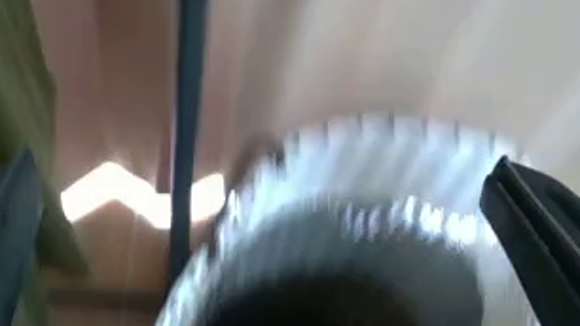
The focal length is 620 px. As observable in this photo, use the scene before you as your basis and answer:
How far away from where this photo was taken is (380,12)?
2.459ft

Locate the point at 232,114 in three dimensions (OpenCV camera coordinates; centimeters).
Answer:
(-8.3, -6.6, 87.6)

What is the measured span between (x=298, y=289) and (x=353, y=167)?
260 mm

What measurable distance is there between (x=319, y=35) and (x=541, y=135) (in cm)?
42.4

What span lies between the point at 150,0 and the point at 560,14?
1.582 ft

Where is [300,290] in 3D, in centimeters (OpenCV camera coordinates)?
(1.4, 18.9, 90.3)

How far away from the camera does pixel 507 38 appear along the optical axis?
80.8 centimetres

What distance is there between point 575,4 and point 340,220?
0.371m

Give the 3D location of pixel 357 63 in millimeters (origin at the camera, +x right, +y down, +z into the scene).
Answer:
(84, -125, 817)

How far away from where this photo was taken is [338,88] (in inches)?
33.57

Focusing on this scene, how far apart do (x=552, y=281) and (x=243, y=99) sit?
2.465ft

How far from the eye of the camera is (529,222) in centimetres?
12.4

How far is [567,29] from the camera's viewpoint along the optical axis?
806mm

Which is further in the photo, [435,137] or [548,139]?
[548,139]

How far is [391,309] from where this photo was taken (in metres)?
0.881

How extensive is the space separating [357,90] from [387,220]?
183mm

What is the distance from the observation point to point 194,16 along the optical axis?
389 mm

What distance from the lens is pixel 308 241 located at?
829 millimetres

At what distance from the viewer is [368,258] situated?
0.865 m
